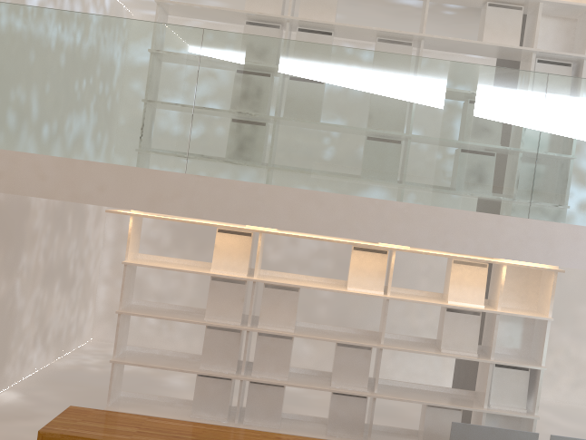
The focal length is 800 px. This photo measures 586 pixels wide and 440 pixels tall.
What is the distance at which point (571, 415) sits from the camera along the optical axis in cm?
881

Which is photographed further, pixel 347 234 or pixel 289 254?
pixel 289 254

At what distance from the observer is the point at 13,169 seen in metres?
4.19

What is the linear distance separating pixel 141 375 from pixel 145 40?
478cm

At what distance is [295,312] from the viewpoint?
5.42m

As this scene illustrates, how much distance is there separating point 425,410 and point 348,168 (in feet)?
6.74

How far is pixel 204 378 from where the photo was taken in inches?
215

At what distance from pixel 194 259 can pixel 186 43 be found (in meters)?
5.52

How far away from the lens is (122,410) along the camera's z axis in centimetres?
539

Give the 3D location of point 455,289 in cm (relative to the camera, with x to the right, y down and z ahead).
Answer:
(109, 47, 536)

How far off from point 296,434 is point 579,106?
276 cm

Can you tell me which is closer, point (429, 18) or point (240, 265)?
point (240, 265)

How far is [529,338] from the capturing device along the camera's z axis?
18.3ft

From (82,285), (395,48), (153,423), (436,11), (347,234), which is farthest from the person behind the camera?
(82,285)

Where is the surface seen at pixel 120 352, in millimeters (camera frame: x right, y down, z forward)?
(-1181, 907, 5558)

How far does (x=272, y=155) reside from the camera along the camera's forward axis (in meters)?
4.24

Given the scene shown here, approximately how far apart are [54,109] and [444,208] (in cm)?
210

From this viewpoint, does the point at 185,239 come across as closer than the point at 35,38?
No

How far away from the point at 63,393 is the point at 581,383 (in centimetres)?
587

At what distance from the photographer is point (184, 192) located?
13.6 feet

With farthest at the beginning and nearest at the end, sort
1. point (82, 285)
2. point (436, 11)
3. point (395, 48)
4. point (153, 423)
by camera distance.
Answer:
point (82, 285) → point (436, 11) → point (395, 48) → point (153, 423)

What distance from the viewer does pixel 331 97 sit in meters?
4.21

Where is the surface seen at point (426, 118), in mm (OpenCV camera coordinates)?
(701, -532, 4190)
